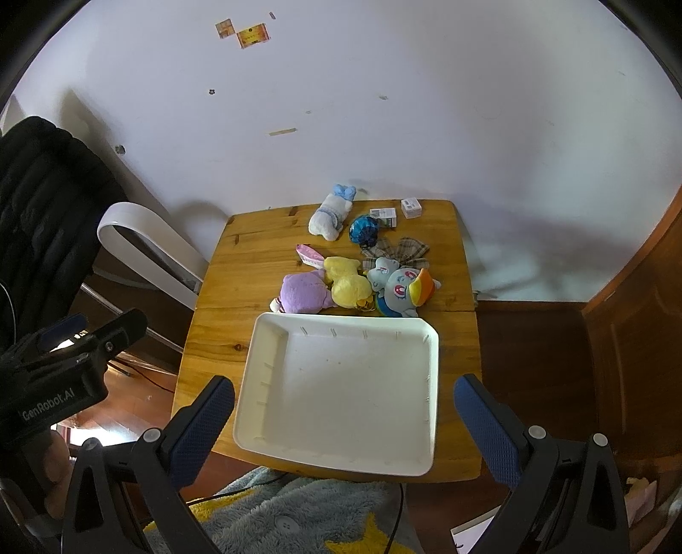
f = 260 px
- farther from camera (the wooden table seen at 212,323 vs pixel 233,219): pixel 233,219
- distance camera to the purple plush seen at 300,293: 47 cm
- 3D distance between the wooden table seen at 212,323 and the purple plush seen at 300,293: 20 cm
- range to pixel 240,351: 46 cm
